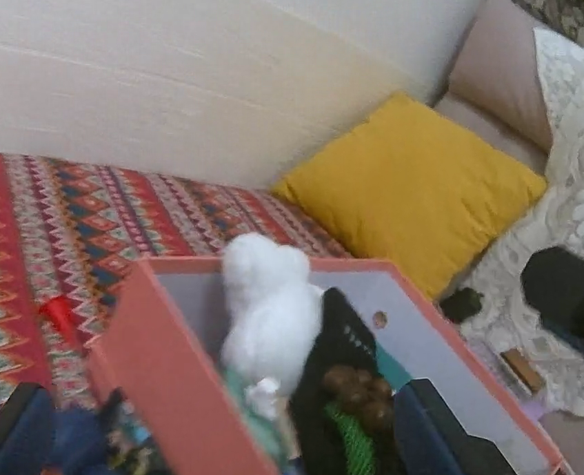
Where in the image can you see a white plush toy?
(270, 317)

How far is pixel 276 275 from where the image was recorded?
11.24 inches

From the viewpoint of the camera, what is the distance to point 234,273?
0.282 m

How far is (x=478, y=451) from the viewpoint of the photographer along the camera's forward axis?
7.9cm

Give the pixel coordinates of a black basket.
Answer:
(343, 337)

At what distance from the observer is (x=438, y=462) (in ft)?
0.269

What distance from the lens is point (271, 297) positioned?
0.282 meters

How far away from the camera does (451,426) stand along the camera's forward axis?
8.7cm

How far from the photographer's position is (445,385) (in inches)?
19.08

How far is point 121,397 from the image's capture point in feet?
0.869
